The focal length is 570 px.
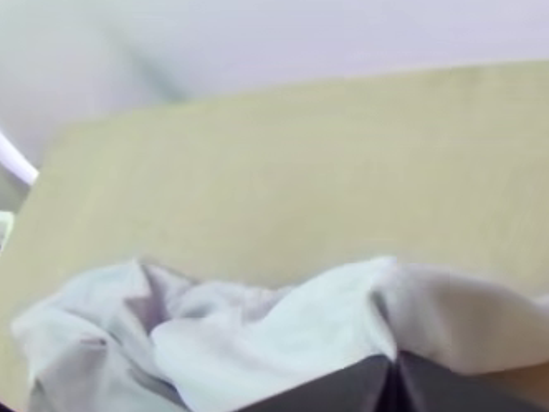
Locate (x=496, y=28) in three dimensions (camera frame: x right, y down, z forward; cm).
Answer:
(18.9, -15.8, 45.4)

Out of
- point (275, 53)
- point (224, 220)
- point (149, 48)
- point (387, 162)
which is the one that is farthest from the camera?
point (149, 48)

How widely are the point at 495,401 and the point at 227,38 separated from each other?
60.2 centimetres

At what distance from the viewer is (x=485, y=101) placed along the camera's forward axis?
0.367 m

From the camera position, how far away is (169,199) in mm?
525

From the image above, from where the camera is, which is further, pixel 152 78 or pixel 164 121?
pixel 152 78

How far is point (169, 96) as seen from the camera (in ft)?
2.533

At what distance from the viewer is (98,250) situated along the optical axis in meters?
0.557

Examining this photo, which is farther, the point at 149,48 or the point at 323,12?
the point at 149,48

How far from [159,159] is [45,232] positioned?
19.9cm

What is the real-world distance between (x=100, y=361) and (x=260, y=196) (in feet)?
0.581

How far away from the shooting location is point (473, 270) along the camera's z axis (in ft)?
1.006

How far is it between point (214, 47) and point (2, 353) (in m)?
0.426

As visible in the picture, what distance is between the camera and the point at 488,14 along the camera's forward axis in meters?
0.445

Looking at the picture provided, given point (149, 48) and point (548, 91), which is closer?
point (548, 91)

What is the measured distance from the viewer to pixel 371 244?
361 millimetres

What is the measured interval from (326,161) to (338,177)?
0.022 m

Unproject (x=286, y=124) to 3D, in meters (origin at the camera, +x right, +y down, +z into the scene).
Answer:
(0.010, -0.068, 0.478)

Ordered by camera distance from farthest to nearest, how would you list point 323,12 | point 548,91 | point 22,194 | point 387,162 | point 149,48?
point 22,194 > point 149,48 > point 323,12 > point 387,162 > point 548,91

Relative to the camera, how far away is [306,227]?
15.85 inches

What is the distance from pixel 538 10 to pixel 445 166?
18.3cm

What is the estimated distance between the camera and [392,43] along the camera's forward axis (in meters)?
0.526

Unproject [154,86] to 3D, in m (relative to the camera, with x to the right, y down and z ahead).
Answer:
(-0.169, -0.162, 0.764)
